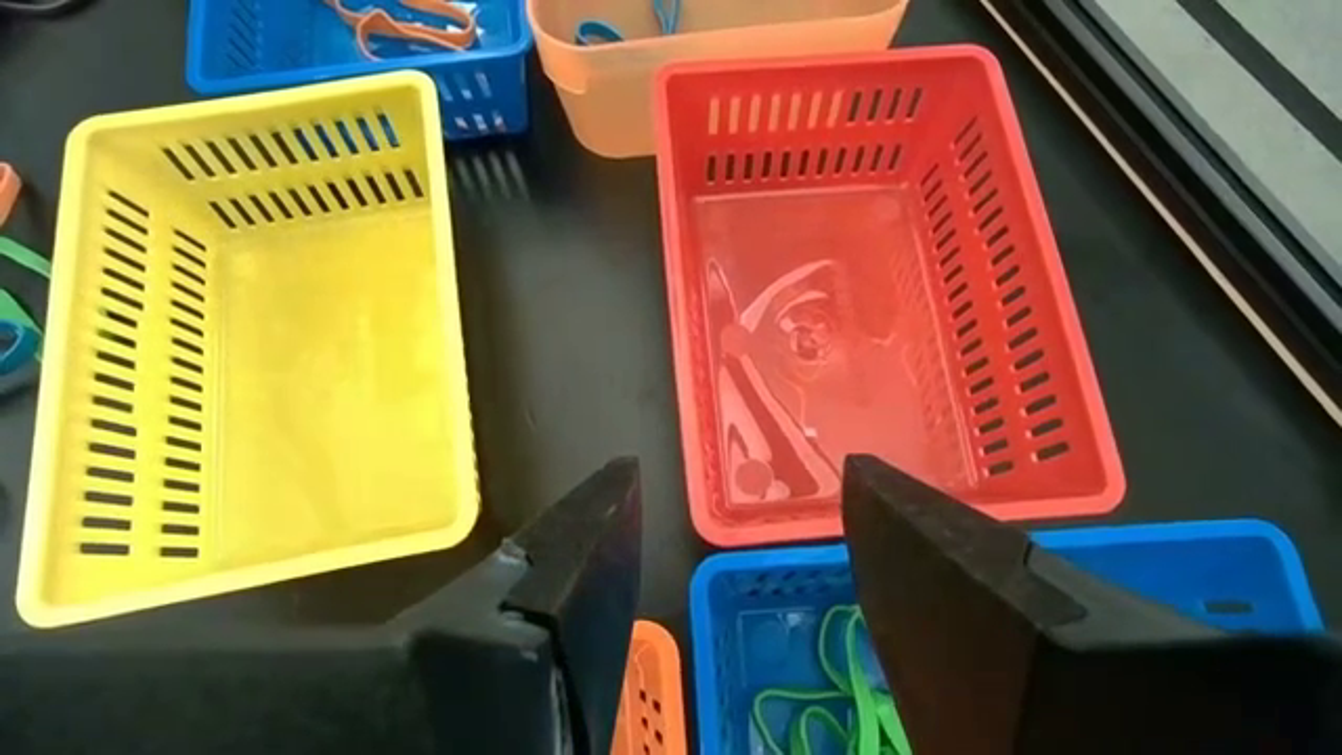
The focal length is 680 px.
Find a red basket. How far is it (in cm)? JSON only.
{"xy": [871, 273], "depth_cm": 25.6}
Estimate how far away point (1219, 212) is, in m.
0.254
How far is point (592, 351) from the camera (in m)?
0.250
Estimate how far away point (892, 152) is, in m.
0.255
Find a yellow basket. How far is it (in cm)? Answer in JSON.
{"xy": [254, 359], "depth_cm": 24.3}
